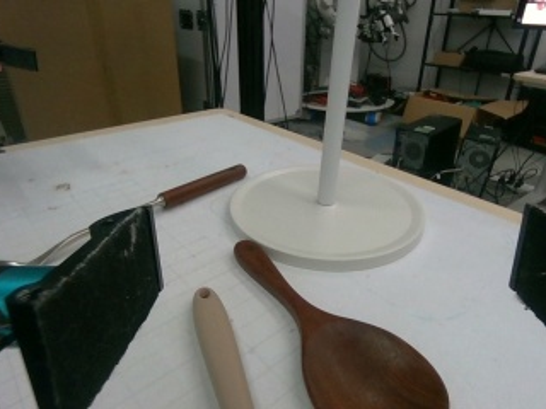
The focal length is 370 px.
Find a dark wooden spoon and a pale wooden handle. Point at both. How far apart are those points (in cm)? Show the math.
Dark wooden spoon: pixel (365, 370), depth ≈ 21.5 cm
Pale wooden handle: pixel (215, 336), depth ≈ 23.4 cm
Difference across the image ≈ 9.2 cm
Depth difference = 23.4 − 21.5 = 1.9 cm
Distance = √(difference across the image² + depth difference²) = √(9.2² + 1.9²) = 9.4 cm
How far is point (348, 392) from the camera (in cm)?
20.3
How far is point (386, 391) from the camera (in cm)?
20.4
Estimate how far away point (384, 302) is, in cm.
28.6
